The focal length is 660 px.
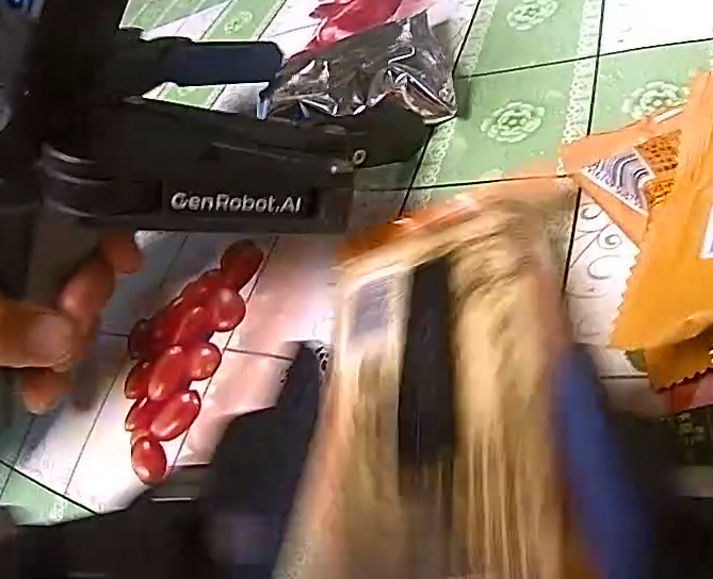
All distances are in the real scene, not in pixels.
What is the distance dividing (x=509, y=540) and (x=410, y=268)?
2.67 inches

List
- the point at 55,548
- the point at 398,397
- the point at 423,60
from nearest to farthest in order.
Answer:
the point at 55,548
the point at 398,397
the point at 423,60

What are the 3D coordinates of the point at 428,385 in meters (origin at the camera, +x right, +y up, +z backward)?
(0.014, -0.019, -0.127)

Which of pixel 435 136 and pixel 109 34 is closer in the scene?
pixel 109 34

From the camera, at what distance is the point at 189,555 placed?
79 mm

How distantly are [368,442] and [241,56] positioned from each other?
0.657 ft

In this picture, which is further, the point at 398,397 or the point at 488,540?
the point at 398,397

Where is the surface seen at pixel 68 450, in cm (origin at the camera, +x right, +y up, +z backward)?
(-10.9, -6.3, -22.6)

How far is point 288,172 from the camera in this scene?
171 millimetres

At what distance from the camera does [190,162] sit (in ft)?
0.526

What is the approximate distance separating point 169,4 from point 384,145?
1.206 ft

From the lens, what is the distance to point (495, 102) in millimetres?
227

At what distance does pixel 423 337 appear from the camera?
0.444ft

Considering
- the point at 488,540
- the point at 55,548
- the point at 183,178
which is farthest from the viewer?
the point at 183,178

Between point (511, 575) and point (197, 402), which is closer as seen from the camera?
point (511, 575)

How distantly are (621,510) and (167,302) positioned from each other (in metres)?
0.197

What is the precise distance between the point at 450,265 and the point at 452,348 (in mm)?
22

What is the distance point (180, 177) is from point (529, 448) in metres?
0.106

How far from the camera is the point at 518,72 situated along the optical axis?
9.06 inches

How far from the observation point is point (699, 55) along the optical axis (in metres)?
0.189

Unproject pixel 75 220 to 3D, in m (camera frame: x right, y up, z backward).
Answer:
(-0.072, 0.015, -0.155)

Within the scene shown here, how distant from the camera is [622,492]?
3.22 inches

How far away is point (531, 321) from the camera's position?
128 millimetres
